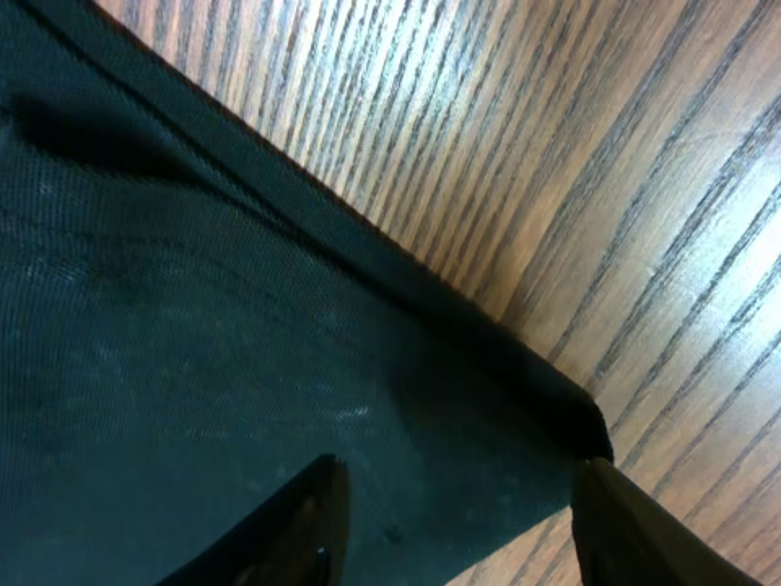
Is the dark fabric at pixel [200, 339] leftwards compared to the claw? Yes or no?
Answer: yes
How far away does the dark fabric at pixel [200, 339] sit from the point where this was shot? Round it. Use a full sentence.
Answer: The camera is separated from the dark fabric at pixel [200, 339] by 12 centimetres.
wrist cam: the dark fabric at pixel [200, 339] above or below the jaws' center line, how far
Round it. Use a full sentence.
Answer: From the hand camera's perspective, the dark fabric at pixel [200, 339] is offset from the gripper centerline by 1 centimetre up.
